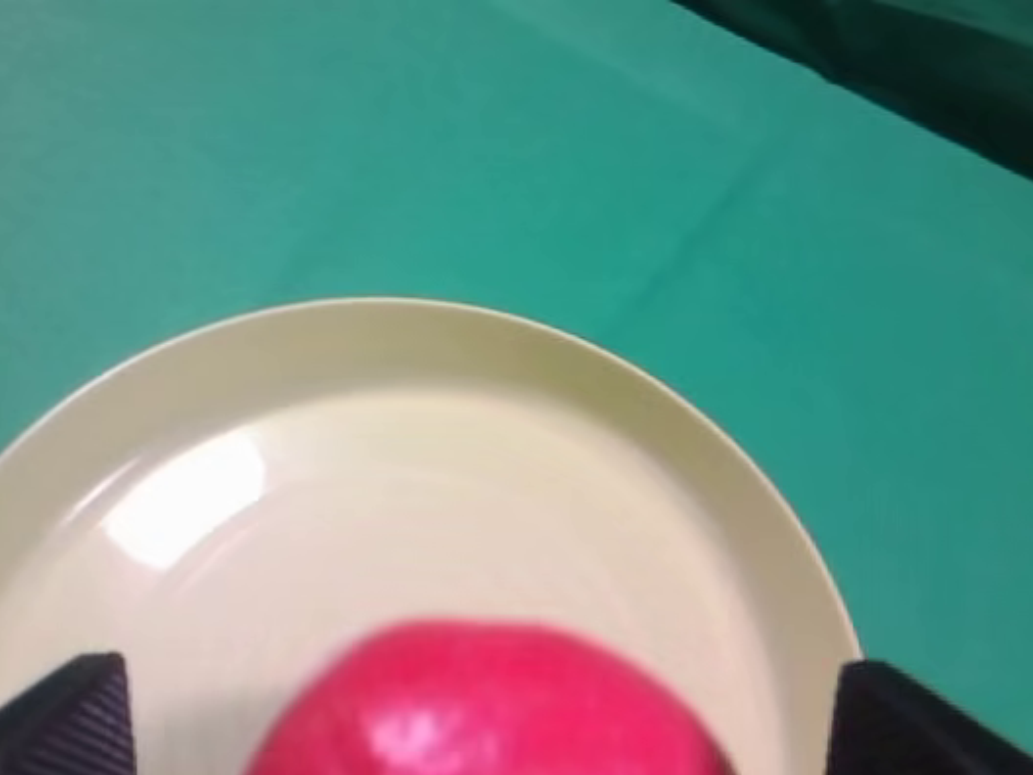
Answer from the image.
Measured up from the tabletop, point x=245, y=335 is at 0.7 inches.
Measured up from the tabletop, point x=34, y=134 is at 0.0 inches.
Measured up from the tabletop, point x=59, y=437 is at 0.7 inches.
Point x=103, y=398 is 0.7 inches above the tabletop.
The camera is 7.7 inches above the tabletop.
